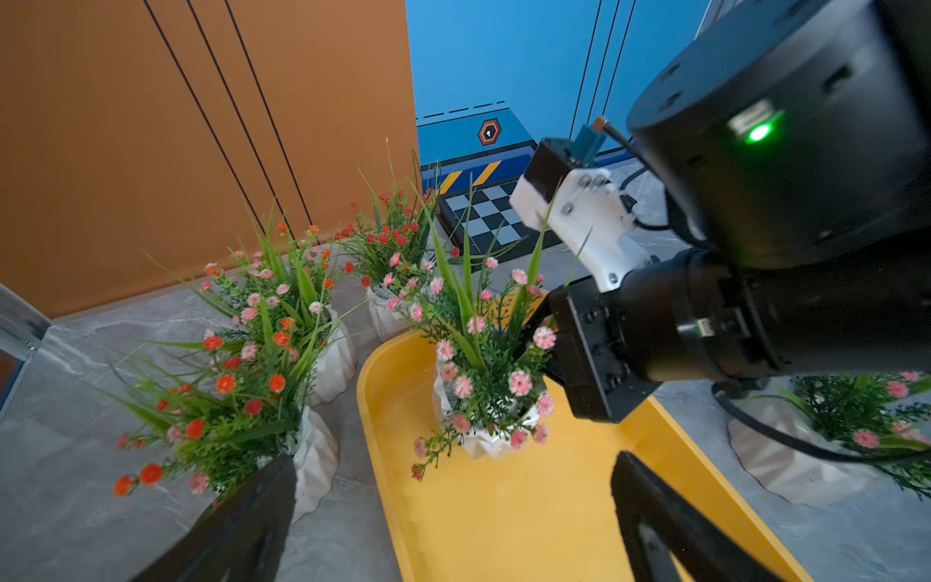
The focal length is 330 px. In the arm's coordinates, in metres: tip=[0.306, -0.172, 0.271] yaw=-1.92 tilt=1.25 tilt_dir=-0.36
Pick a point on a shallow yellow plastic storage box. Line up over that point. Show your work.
Shallow yellow plastic storage box: at (515, 518)
Spot straight below the gripper: (452, 574)
Error right in the image ≈ 0.059 m
Error up in the image ≈ 0.037 m
Image right, in the arm's axes = (cos(yaw), sin(yaw)) = (cos(-1.92), sin(-1.92)) = (-0.342, -0.940)
Image up, in the arm's axes = (-sin(yaw), cos(yaw)) = (0.940, -0.342)
Move = error right × image right + error up × image up = 0.059 × (-0.342, -0.940) + 0.037 × (0.940, -0.342) = (0.015, -0.068) m
New position = tip + move = (0.306, -0.172) + (0.015, -0.068) = (0.321, -0.240) m
Distance to move = √(0.015² + (-0.068)²) = 0.070 m
Already lined up (within 0.02 m)? 0.070 ≥ 0.02, so no
